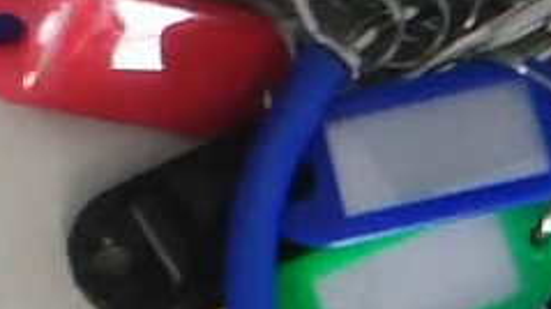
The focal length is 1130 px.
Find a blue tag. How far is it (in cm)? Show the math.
Pixel: (487, 134)
Opposite edges: (421, 80), (449, 218)
Apparent size = √((449 − 421)² + (218 − 80)²) = 141 px
Real size ≈ 2.0 cm
Distance = focal length × real size ÷ apparent size = 1130 × 2.0 ÷ 141 = 16.0 cm
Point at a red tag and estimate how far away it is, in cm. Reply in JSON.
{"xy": [61, 40], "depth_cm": 15.3}
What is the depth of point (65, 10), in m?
0.15
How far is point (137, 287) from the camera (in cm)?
16.7
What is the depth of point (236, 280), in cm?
15.4
